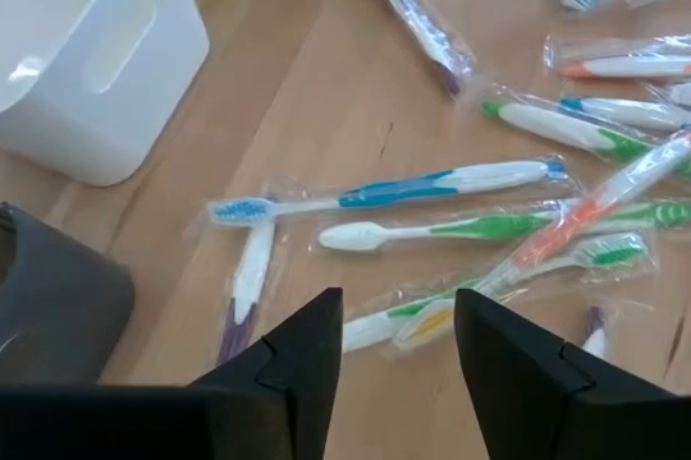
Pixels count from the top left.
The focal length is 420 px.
1. Put a dot at the midpoint of the green toothbrush at (548, 123) and the green-and-white toothbrush at (357, 237): is the green-and-white toothbrush at (357, 237) to the dot's left or right?
left
2. Suppose the green toothbrush at (548, 123) gets towed away from the green-and-white toothbrush at (357, 237). Which side of the green toothbrush at (548, 123) is at the front, right or left?
right
3. If the white bin at (72, 69) swapped spots with whatever lies at the centre of the frame, would the white bin at (72, 69) head left or right?
right
4. Moving the white bin at (72, 69) the least distance sideways to touch a side border, which border, left or right, would it touch?
left
